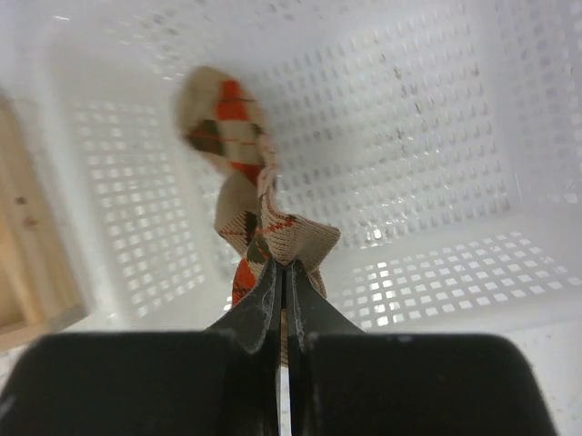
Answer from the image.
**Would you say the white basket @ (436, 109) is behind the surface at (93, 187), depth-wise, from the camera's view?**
Yes

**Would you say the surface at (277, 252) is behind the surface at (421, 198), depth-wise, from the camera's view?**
No

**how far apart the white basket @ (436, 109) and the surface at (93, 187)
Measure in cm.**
27 cm

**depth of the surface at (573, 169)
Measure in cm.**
27 cm

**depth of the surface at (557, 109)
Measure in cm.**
26 cm

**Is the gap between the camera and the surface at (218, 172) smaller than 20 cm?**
No

